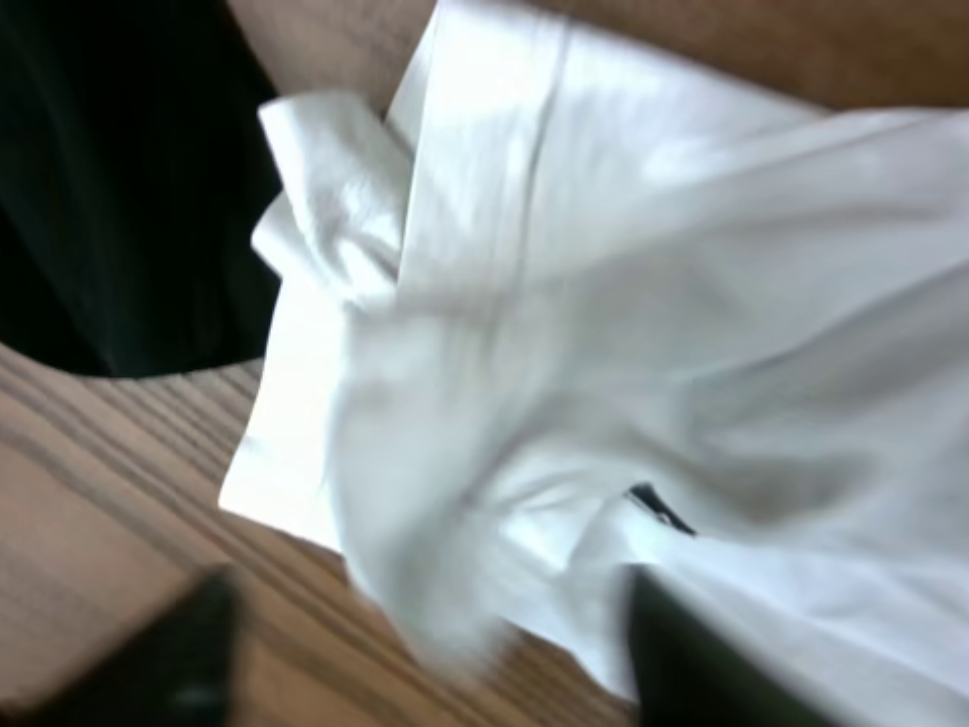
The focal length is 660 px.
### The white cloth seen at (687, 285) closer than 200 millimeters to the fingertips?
Yep.

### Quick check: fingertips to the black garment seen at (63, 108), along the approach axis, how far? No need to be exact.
That'd be 0.07 meters.

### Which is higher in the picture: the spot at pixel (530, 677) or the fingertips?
The fingertips are higher in the picture.

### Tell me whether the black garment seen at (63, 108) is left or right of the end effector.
Pretty sure it's left.

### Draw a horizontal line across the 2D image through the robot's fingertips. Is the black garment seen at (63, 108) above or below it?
The black garment seen at (63, 108) appears above the robot's fingertips in the 2D image.

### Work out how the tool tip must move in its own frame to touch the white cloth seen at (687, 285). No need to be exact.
Shift 0.05 meters right, 0.03 meters up and 0.06 meters forward.

